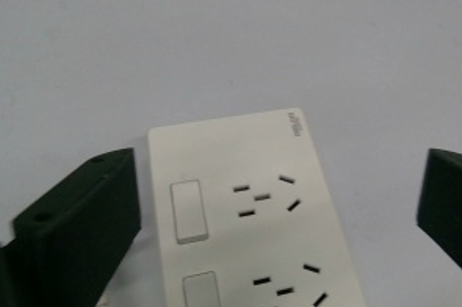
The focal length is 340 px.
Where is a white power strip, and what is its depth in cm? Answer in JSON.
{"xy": [262, 288], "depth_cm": 14.7}
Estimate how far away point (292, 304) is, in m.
0.145
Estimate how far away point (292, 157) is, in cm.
17.5
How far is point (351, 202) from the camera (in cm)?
19.3
